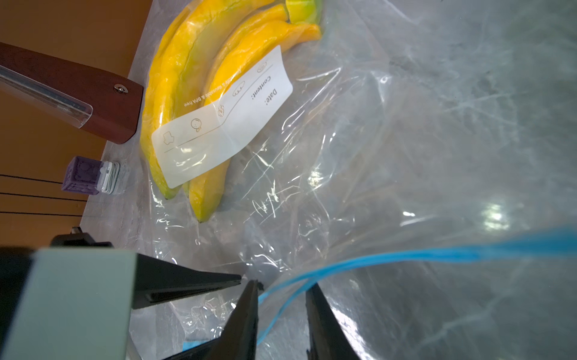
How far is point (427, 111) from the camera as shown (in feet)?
0.389

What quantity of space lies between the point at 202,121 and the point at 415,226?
0.530 feet

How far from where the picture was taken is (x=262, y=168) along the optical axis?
0.182m

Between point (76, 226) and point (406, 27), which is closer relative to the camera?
point (406, 27)

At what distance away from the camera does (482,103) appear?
10.5cm

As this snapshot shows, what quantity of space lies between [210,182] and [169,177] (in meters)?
0.033

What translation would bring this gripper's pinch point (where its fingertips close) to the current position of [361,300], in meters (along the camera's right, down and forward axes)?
(0.046, 0.018, 0.023)

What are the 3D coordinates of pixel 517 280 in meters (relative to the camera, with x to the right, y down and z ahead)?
(0.101, 0.042, 0.087)

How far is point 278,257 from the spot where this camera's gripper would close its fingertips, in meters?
0.061

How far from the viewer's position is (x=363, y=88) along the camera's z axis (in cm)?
14.4

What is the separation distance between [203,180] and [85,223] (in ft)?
1.595

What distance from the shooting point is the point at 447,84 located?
116 mm

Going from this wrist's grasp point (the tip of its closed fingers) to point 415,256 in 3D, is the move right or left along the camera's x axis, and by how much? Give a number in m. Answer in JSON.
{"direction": "right", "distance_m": 0.071}

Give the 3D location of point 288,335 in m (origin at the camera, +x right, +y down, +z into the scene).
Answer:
(0.004, 0.102, 0.139)

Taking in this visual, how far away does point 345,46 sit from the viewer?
6.27 inches

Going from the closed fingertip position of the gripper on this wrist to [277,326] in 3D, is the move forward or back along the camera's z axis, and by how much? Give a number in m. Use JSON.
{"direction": "forward", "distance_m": 0.050}

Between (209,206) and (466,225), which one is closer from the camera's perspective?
(466,225)

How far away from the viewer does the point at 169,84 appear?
0.180 metres

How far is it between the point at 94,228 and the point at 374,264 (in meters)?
0.541

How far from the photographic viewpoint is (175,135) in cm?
16.1

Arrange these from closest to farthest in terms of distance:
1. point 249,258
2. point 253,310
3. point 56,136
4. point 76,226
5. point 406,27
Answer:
point 253,310
point 406,27
point 249,258
point 56,136
point 76,226

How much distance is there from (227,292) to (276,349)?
0.059 m

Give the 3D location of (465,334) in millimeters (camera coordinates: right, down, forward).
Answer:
(84, 68, 92)

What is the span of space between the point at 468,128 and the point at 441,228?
5.1 centimetres

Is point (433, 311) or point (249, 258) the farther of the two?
point (249, 258)

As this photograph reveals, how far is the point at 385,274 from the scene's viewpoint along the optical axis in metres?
0.114

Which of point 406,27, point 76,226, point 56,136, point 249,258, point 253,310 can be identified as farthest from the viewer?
point 76,226
